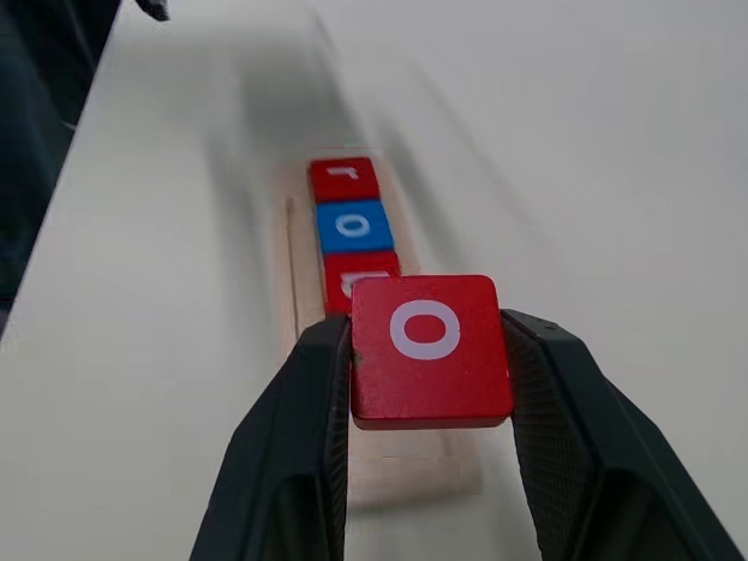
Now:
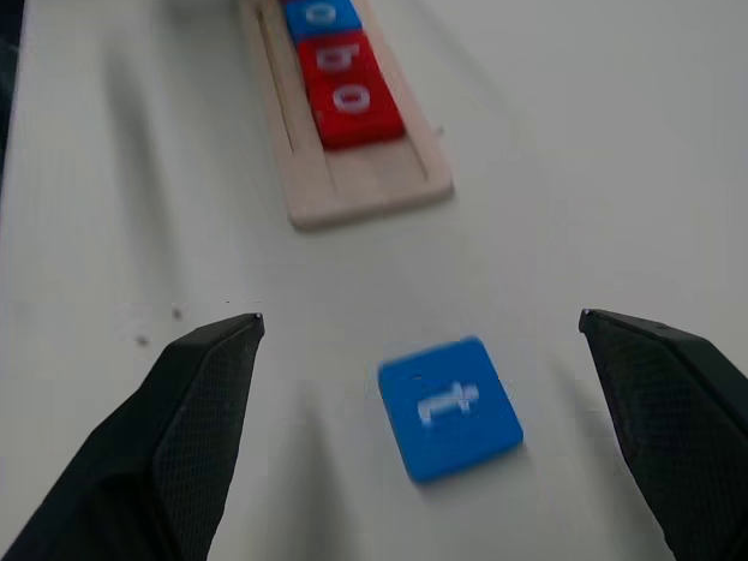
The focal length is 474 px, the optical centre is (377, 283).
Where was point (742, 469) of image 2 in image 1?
on the gripper
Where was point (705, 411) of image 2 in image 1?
on the gripper
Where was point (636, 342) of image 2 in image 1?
on the gripper
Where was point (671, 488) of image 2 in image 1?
on the gripper
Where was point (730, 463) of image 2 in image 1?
on the gripper
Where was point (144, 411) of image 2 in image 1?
on the gripper
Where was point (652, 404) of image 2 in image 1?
on the gripper
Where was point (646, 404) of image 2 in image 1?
on the gripper
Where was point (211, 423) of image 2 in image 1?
on the gripper
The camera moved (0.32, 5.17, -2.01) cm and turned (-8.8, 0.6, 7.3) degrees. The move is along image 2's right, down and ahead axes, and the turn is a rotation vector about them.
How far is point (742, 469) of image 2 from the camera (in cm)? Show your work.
Same point in image 1: it moves with the camera, so can't triangulate
Depth by eye ≈ 5.9 cm
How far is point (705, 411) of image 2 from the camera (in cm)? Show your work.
Same point in image 1: it moves with the camera, so can't triangulate
Depth by eye ≈ 6.6 cm
